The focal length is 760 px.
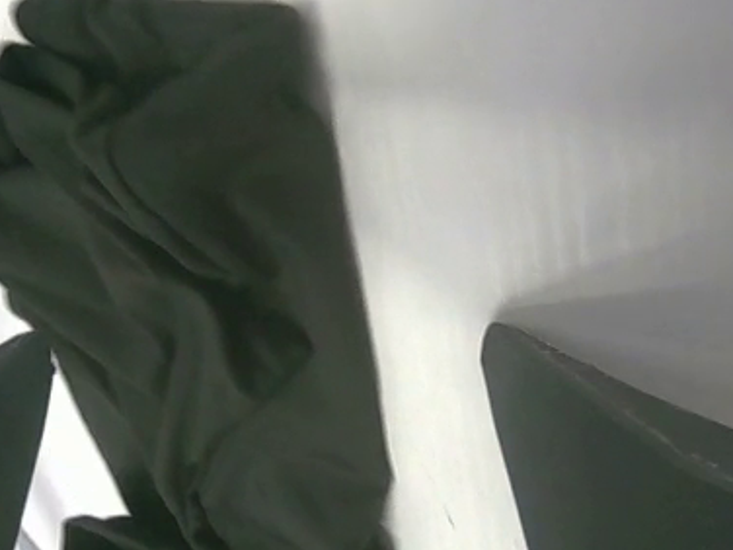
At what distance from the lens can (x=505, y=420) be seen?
0.480ft

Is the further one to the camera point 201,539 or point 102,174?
point 201,539

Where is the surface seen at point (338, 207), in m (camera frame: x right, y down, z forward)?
(-0.006, -0.016, 0.177)

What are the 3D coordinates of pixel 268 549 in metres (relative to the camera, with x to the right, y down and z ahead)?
(-0.035, 0.099, 0.276)

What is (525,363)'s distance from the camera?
0.438 feet

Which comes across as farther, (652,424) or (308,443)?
(308,443)

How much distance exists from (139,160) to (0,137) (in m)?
0.098

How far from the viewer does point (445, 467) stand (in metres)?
0.194

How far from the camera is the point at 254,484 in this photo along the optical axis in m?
0.251

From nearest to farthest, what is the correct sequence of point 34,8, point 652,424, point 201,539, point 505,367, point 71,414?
1. point 652,424
2. point 505,367
3. point 34,8
4. point 201,539
5. point 71,414

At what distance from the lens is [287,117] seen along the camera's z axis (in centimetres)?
16.6

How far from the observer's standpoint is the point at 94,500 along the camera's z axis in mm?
490

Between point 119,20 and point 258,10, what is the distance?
0.046 m

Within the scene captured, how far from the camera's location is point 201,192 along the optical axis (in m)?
0.173

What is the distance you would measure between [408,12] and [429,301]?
62mm

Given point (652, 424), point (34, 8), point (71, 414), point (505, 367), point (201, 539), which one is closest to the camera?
point (652, 424)

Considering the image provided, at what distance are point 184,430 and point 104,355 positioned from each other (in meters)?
0.040

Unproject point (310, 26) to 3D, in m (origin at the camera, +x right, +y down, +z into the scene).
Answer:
(-0.012, -0.054, 0.163)

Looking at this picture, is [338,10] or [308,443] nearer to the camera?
[338,10]

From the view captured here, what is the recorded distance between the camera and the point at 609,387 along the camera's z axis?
0.366 feet

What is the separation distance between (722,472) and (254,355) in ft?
0.441

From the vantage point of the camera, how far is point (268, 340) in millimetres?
200

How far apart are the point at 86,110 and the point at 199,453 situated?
4.73 inches
